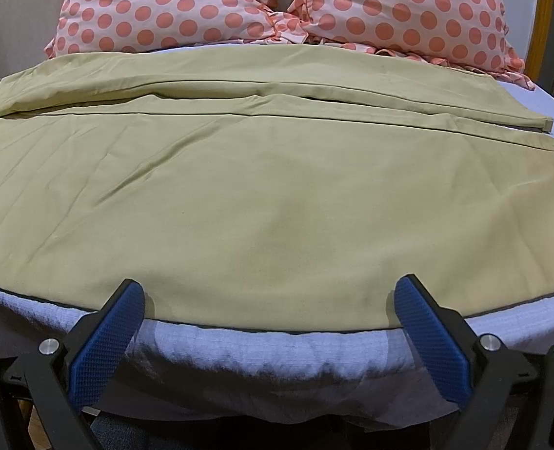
Ranking the spot at [528, 221] and the spot at [427, 356] by depth, the farther comes out as the spot at [528, 221].
The scene depth at the spot at [422, 195] is 0.160 meters.
The estimated depth of the spot at [358, 349] from the camera is 0.103 meters.
The distance from the camera to the spot at [326, 365] is 0.100 meters.
The depth of the spot at [356, 287] is 0.119 meters.
